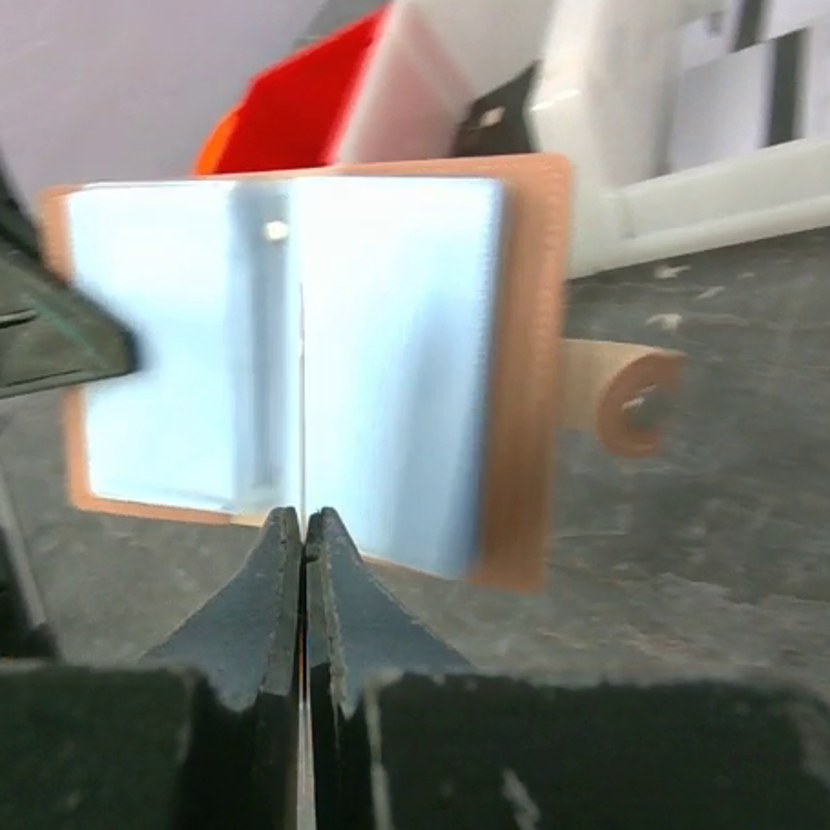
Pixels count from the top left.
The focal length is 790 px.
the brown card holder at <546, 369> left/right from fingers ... 5.3 cm right
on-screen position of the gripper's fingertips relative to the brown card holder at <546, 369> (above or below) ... below
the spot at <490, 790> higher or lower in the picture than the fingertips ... lower
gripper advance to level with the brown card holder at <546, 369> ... 4.0 cm
